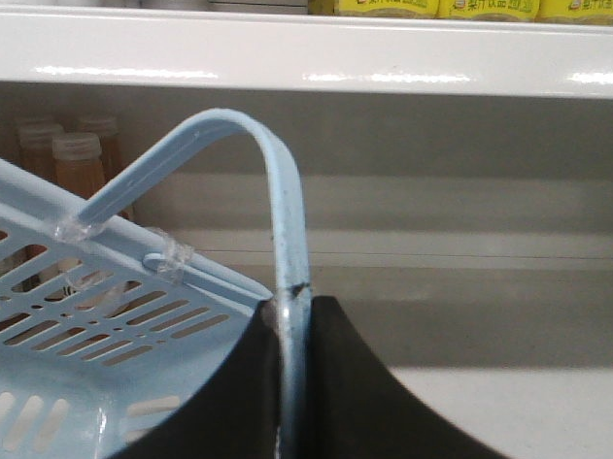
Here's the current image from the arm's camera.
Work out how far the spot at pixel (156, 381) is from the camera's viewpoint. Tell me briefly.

Relative to the camera, the spot at pixel (156, 381) sits at a depth of 30.9 centimetres.

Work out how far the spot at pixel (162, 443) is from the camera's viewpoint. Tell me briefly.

Relative to the camera, the spot at pixel (162, 443) sits at a depth of 6.1 centimetres.

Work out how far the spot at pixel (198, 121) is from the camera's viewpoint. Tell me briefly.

Relative to the camera, the spot at pixel (198, 121) sits at a depth of 14.8 centimetres.

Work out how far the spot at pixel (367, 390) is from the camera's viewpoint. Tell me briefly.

Relative to the camera, the spot at pixel (367, 390) sits at a depth of 8.0 centimetres.

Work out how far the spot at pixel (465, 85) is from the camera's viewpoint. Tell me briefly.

Relative to the camera, the spot at pixel (465, 85) sits at a depth of 21.2 centimetres.

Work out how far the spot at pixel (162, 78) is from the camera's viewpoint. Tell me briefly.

Relative to the camera, the spot at pixel (162, 78) sits at a depth of 20.6 centimetres.

